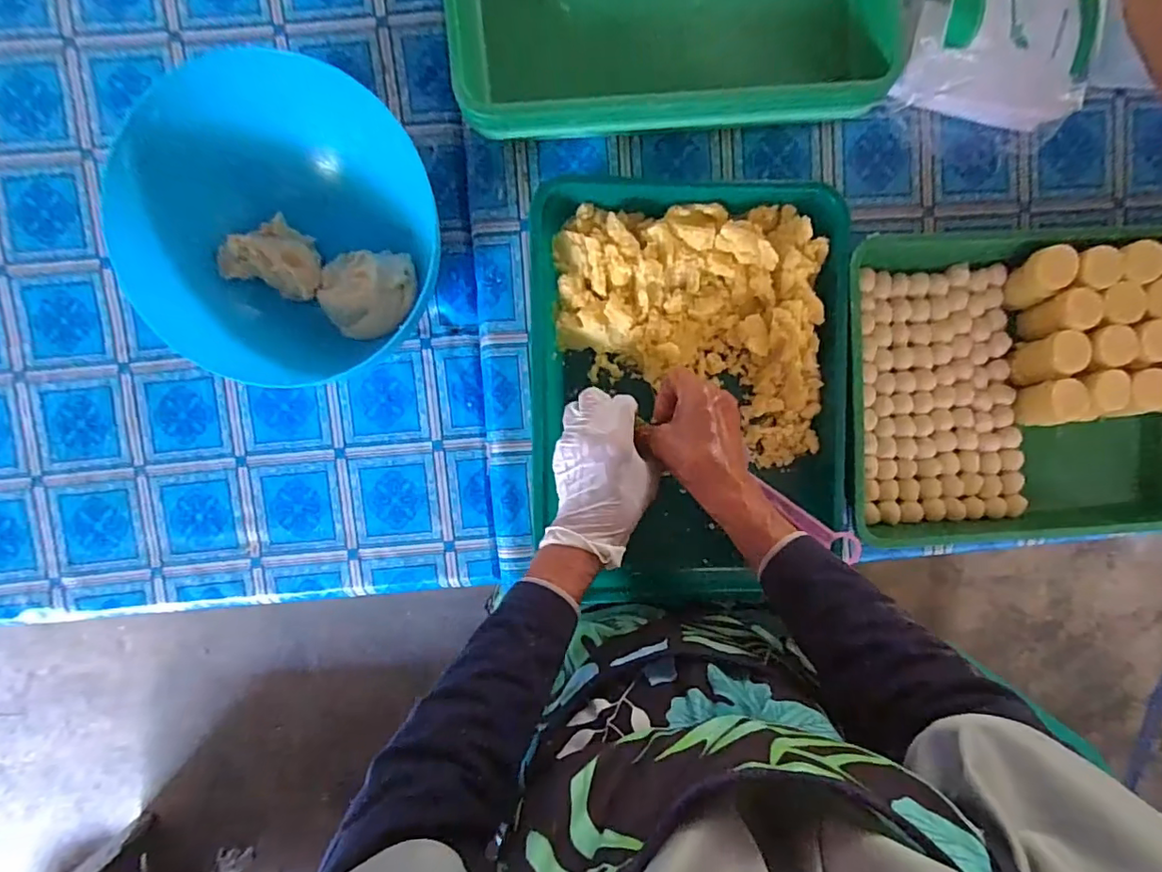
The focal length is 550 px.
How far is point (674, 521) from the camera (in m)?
0.47
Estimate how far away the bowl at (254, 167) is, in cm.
46.9
